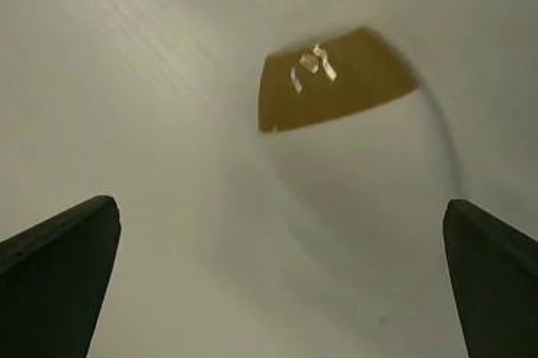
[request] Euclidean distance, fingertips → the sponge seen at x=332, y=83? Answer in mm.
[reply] Approx. 64 mm
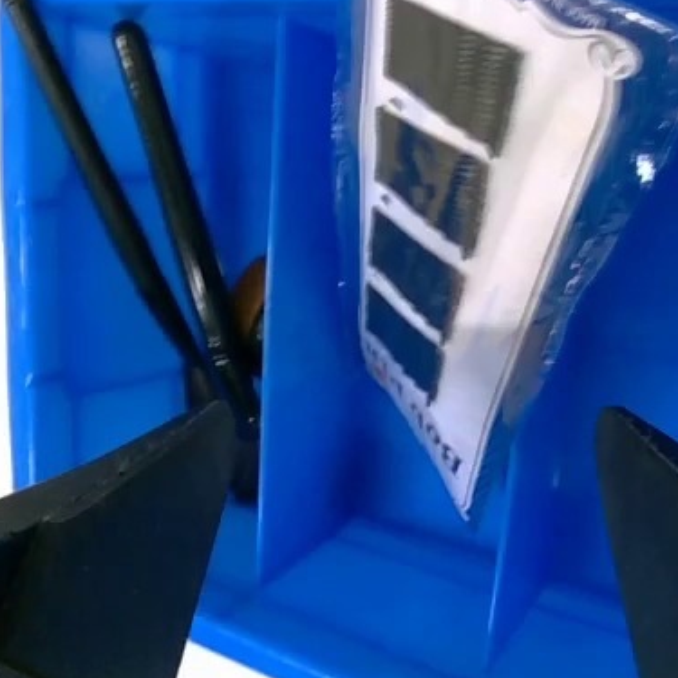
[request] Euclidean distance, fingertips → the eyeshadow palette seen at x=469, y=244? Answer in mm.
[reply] Approx. 43 mm
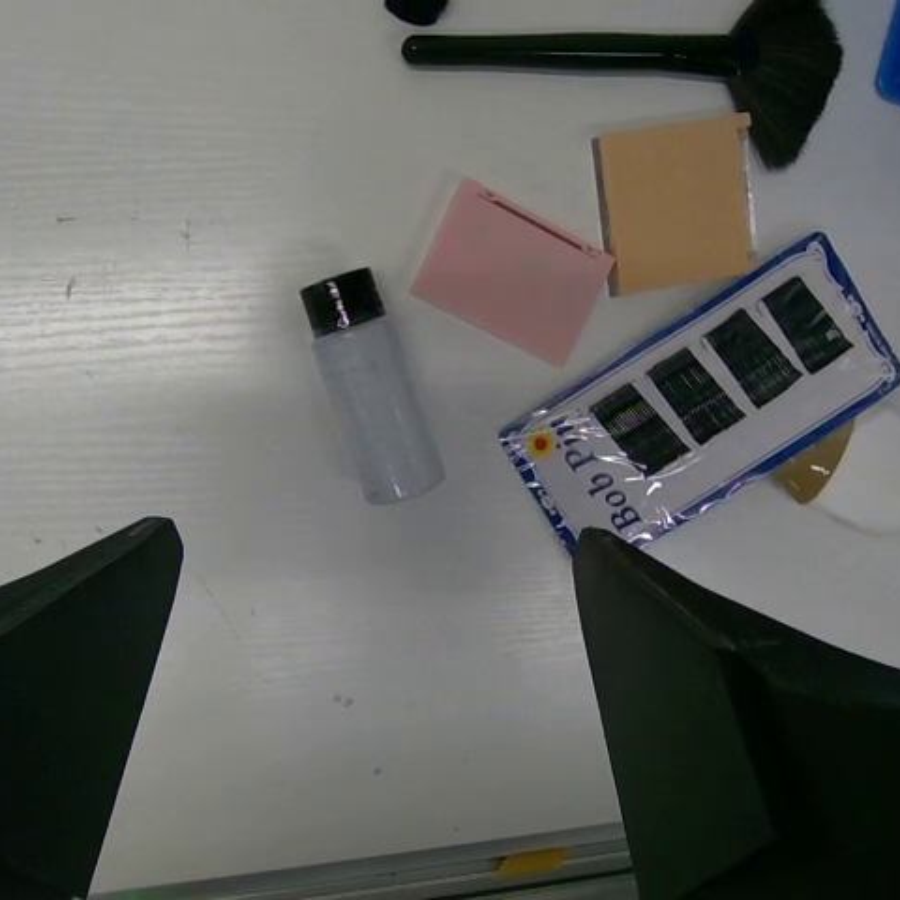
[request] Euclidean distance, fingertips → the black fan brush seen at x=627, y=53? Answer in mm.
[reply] Approx. 253 mm
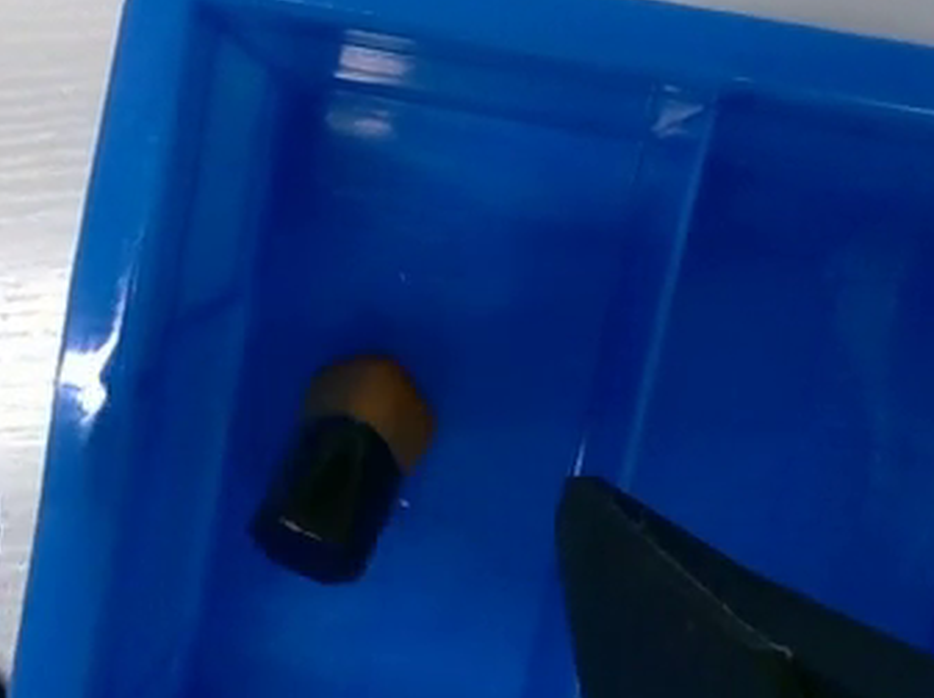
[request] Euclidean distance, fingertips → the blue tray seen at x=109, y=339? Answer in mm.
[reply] Approx. 39 mm
